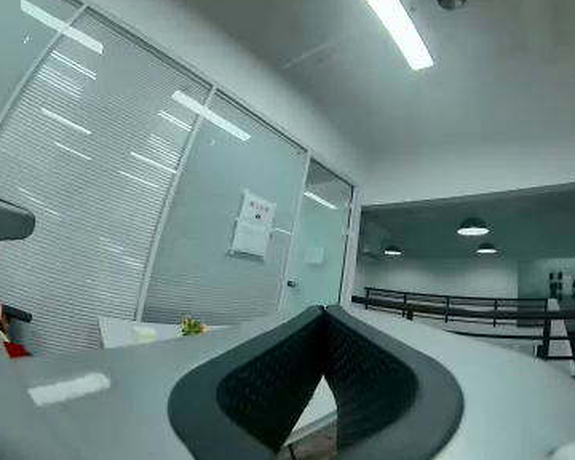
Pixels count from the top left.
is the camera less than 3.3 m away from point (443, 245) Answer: No.
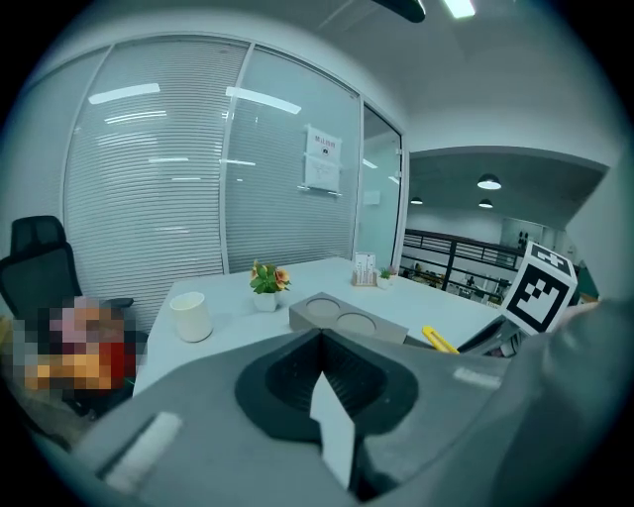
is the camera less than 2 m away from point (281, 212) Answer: Yes.
